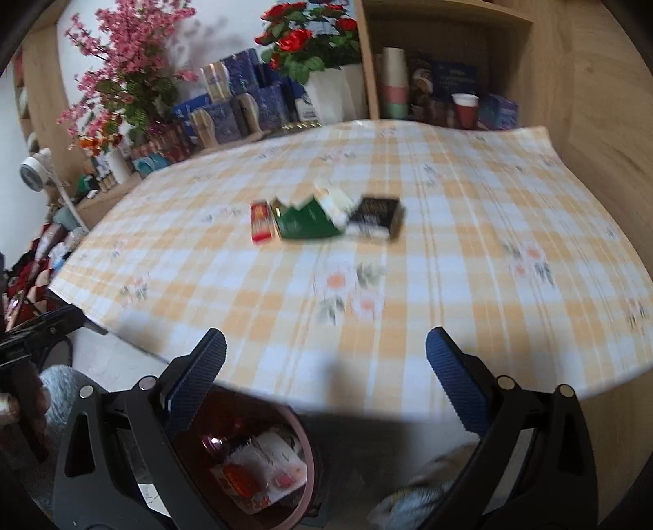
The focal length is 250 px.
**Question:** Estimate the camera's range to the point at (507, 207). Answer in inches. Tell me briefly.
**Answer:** 10.3 inches from the camera.

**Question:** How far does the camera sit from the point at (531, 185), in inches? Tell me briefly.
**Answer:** 11.5 inches.

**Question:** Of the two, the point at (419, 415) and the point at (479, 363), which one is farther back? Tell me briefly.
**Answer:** The point at (419, 415) is the more distant one.

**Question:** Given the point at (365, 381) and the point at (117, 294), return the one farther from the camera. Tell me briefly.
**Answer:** The point at (117, 294) is more distant.

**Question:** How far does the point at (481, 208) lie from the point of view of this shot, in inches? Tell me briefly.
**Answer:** About 10.4 inches.

